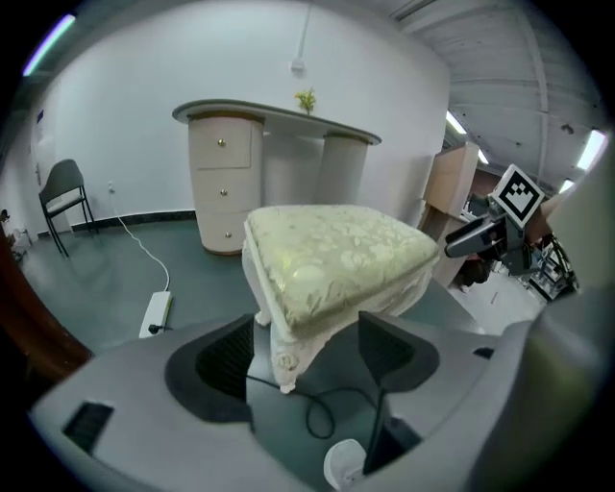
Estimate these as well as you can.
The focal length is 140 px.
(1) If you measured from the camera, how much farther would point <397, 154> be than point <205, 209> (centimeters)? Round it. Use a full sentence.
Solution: From the camera, point <397, 154> is more distant than point <205, 209> by 62 centimetres.
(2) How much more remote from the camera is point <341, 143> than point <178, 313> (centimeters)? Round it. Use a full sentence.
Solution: The depth gap between point <178, 313> and the farther point <341, 143> is 30 centimetres.
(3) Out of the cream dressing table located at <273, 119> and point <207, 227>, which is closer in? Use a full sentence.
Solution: Checking the cream dressing table located at <273, 119> against point <207, 227>, the one with less depth is the cream dressing table located at <273, 119>.
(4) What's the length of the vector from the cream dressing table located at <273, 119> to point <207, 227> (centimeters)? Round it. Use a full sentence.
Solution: The segment joining the cream dressing table located at <273, 119> and point <207, 227> has a length of 64 centimetres.
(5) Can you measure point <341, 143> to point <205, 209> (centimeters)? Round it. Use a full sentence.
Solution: The segment joining point <341, 143> and point <205, 209> has a length of 82 centimetres.
